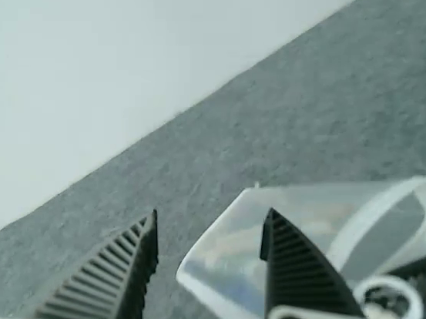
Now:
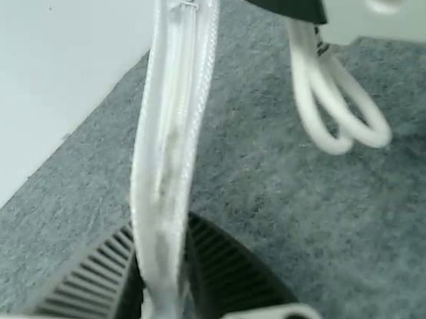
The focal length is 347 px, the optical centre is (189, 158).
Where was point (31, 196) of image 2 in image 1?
[143, 157]
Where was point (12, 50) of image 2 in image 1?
[163, 40]
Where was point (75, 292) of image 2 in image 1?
on the gripper
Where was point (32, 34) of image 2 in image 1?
[181, 31]
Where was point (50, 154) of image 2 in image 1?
[162, 128]
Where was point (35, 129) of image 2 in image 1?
[156, 105]
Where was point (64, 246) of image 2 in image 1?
[165, 202]
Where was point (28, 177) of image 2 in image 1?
[141, 142]
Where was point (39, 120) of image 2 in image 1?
[162, 99]
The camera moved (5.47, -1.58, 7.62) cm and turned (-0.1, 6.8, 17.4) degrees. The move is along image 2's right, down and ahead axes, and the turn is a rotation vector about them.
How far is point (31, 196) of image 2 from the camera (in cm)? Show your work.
Same point in image 1: (143, 157)
Lens distortion: small
Without the rotation = (143, 157) rotated by (0.1, -6.8, -17.4) degrees = (103, 177)
Shift in x = 103 - 31 = 72 px
Pixels from centre = 103 - 189 = -86 px
Depth = (focal length * move right - pixels from centre * move ahead) / shift = (347 * 5.47 - (-86) * 7.62) / 72 = (1898.09 - (-655.32)) / 72 = 2553.41 / 72 = 35.5 cm
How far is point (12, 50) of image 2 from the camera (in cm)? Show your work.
Same point in image 1: (163, 40)
Lens distortion: small
Without the rotation = (163, 40) rotated by (0.1, -6.8, -17.4) degrees = (86, 56)
Shift in x = 86 - 12 = 74 px
Pixels from centre = 86 - 189 = -103 px
Depth = (focal length * move right - pixels from centre * move ahead) / shift = (347 * 5.47 - (-103) * 7.62) / 74 = (1898.09 - (-784.86)) / 74 = 2682.95 / 74 = 36.3 cm
